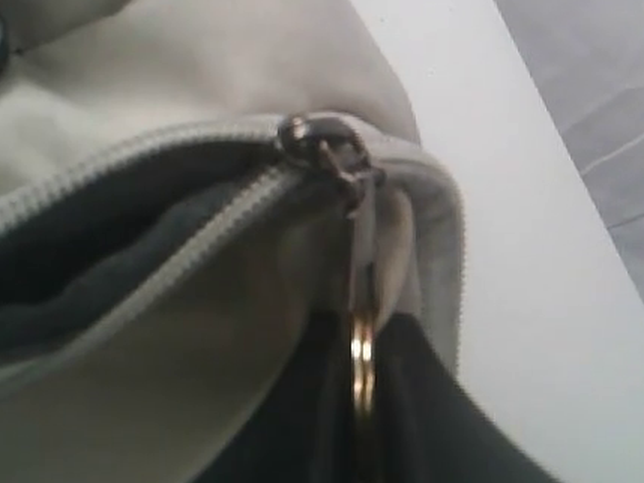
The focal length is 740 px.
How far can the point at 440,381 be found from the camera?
0.094 meters

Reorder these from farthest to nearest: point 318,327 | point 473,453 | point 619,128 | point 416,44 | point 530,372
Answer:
point 619,128 > point 416,44 > point 530,372 > point 318,327 > point 473,453

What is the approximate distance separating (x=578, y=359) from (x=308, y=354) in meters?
0.347

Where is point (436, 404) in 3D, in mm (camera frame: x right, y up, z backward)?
(14, -19, -89)

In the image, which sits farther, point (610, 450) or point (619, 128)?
point (619, 128)

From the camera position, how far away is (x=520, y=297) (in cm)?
41.0

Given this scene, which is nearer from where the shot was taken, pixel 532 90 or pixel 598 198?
pixel 532 90

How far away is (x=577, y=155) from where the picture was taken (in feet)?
1.896

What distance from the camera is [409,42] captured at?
0.443 metres

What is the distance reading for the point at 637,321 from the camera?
0.451 metres

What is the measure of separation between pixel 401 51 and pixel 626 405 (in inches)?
9.44

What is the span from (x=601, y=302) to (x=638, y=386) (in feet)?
0.165

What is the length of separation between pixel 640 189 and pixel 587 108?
0.243 feet

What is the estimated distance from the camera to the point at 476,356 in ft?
1.247

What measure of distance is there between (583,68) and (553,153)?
0.125 meters

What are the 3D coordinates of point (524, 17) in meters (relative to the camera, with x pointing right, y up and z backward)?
(0.166, 0.184, -0.591)

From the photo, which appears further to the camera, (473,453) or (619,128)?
(619,128)

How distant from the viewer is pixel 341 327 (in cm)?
11.3

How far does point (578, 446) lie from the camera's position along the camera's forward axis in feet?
1.281

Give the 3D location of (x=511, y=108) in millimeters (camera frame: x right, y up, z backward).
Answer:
(122, 85, -468)

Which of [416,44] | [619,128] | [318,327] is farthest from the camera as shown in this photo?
[619,128]

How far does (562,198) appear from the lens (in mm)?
460
